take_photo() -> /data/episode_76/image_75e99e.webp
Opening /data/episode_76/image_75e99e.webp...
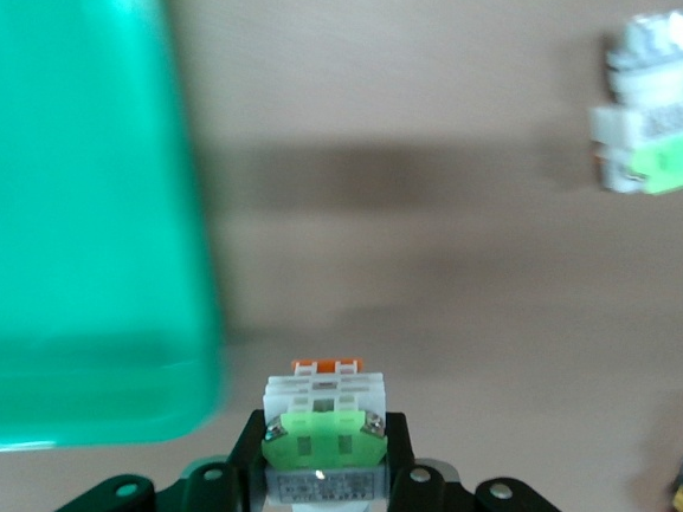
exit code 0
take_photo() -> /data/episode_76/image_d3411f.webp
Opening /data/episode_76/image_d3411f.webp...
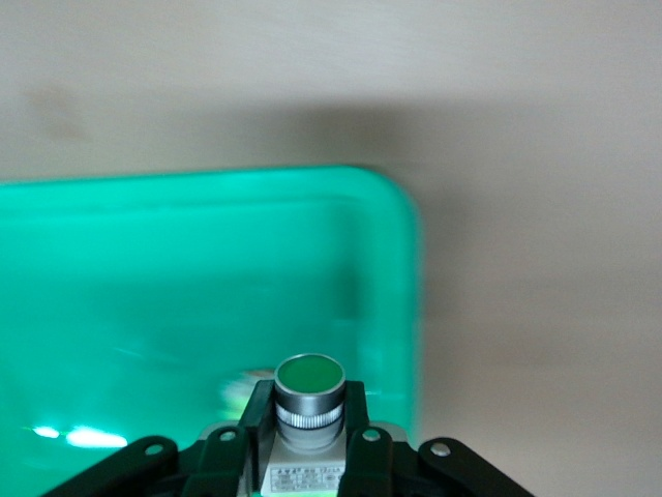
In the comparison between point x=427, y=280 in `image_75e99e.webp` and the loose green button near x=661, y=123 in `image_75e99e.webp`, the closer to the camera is the loose green button near x=661, y=123 in `image_75e99e.webp`.
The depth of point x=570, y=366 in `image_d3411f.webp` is 28 cm.
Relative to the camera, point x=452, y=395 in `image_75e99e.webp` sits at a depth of 25 cm.
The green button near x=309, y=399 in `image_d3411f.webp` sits 13 cm from the camera.
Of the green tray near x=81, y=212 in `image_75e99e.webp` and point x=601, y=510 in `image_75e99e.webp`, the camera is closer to the green tray near x=81, y=212 in `image_75e99e.webp`.
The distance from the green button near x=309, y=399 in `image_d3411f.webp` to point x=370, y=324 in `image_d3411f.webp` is 13 cm.
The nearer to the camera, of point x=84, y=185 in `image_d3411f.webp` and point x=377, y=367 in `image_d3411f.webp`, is point x=84, y=185 in `image_d3411f.webp`.
